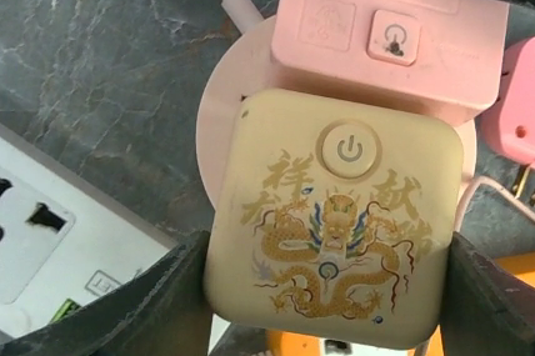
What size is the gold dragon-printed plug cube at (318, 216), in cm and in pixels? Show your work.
Real span ~ 5.5 cm
Edges: (217, 199), (450, 238)
Span in pixels = sqrt((450 - 217)**2 + (238 - 199)**2) = 236 px
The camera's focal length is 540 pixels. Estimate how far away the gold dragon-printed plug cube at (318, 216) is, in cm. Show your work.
Depth = focal length * real span / span in pixels = 540 * 5.5 / 236 = 12.6 cm
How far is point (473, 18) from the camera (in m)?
0.137
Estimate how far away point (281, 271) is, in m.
0.123
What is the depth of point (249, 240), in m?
0.123
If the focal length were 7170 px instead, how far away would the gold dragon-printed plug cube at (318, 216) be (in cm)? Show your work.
Depth = focal length * real span / span in pixels = 7170 * 5.5 / 236 = 167.1 cm
